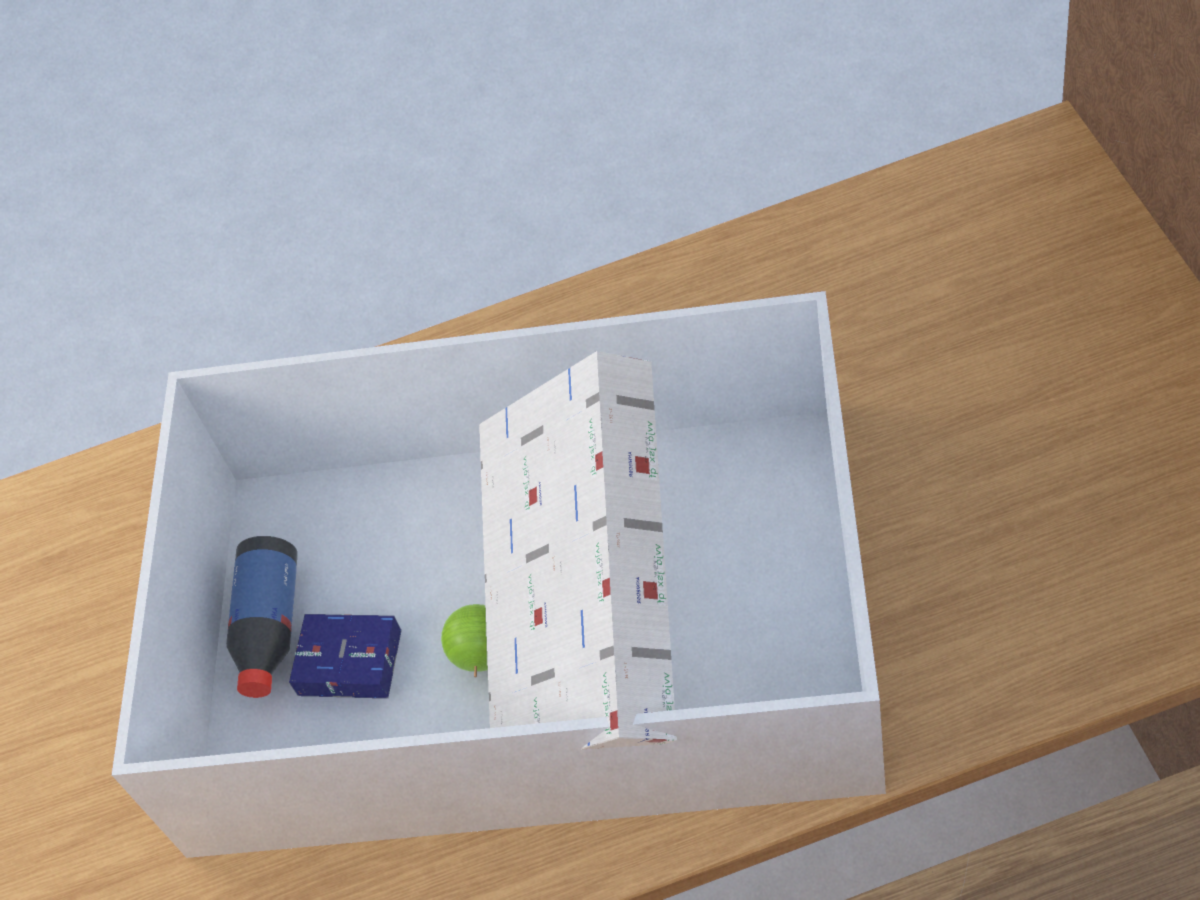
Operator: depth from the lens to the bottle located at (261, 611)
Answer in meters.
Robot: About 1.60 m.
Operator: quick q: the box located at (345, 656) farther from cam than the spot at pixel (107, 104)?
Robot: No.
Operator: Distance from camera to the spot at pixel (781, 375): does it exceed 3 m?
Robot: No.
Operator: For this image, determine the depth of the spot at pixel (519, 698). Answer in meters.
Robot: About 1.47 m.
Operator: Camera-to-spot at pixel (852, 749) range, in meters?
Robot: About 1.40 m.
